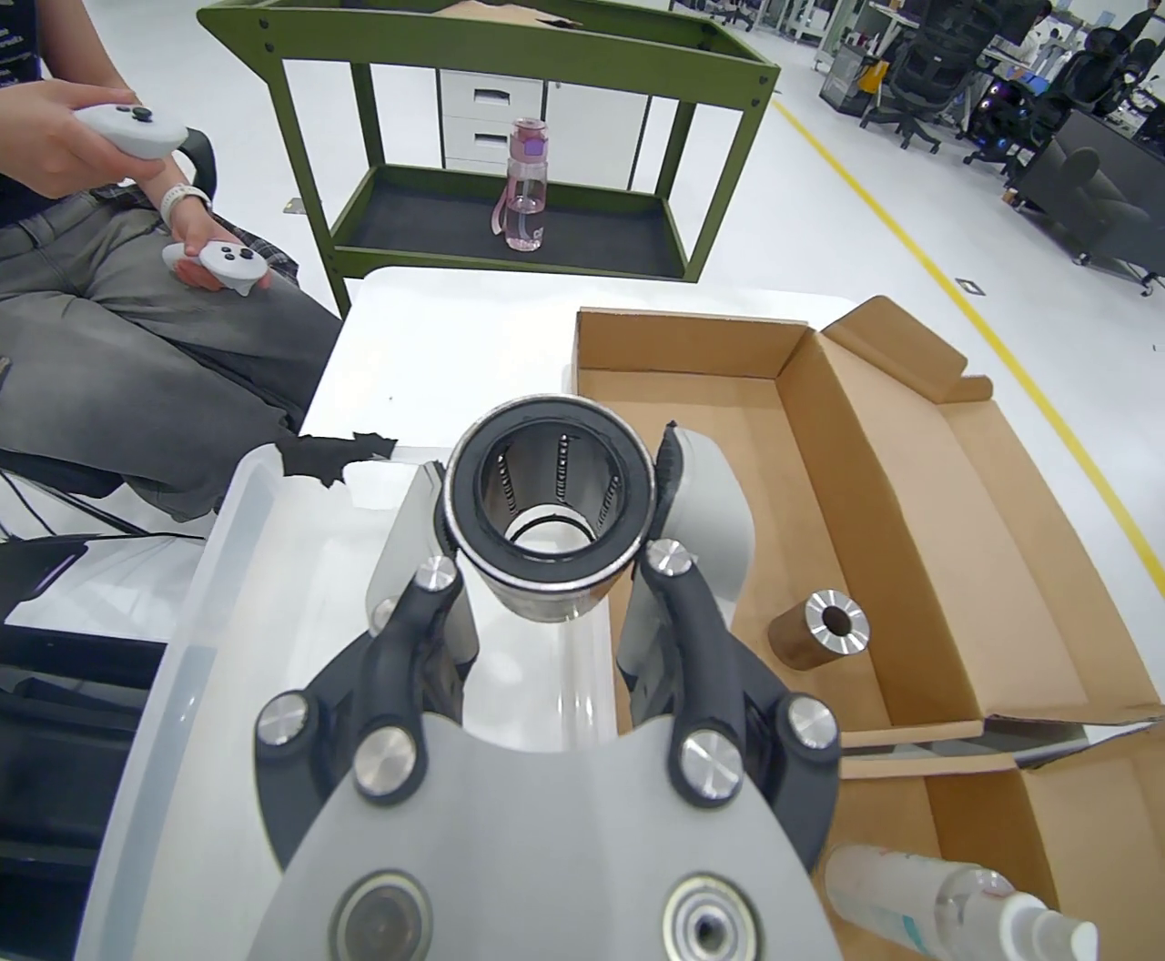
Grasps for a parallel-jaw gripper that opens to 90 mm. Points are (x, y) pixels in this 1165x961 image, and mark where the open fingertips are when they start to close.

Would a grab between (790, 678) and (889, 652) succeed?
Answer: No

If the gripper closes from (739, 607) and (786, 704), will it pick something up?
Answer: No

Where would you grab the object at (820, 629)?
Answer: [[785, 589], [836, 681]]

